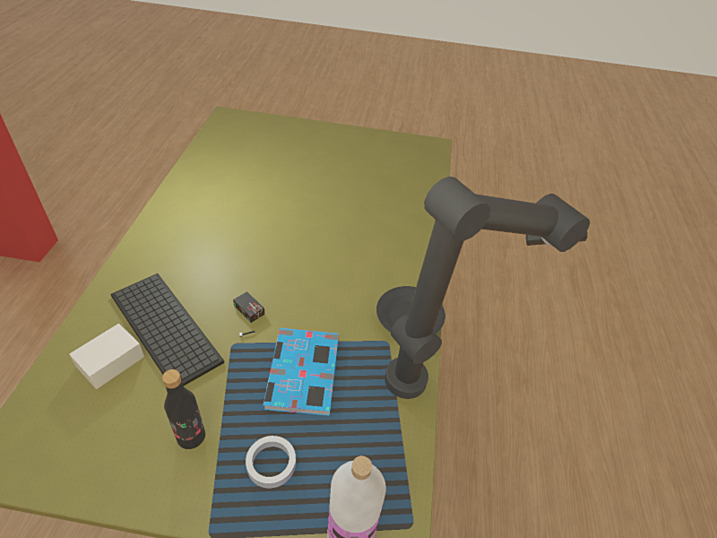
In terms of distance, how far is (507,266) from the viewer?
283.4 centimetres

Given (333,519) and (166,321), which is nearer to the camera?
(333,519)

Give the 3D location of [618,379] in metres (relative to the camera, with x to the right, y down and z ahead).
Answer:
(1.174, 0.499, 2.366)

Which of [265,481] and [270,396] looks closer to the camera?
[265,481]

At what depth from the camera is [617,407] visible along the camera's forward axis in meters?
2.26

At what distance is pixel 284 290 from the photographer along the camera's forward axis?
1437 mm

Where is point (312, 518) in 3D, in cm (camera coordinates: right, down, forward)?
(-9.0, 48.7, 102.4)

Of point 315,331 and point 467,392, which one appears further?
point 467,392

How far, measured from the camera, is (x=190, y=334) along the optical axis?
4.235 ft

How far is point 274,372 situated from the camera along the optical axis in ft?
4.02

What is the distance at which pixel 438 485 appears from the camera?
197.4 centimetres

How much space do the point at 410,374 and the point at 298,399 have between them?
257 millimetres

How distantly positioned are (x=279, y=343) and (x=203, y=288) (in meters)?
0.30

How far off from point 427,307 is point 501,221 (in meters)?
0.23

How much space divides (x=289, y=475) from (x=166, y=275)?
2.216ft

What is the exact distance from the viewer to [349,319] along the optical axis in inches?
54.34

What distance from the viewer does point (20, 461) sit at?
1.06m
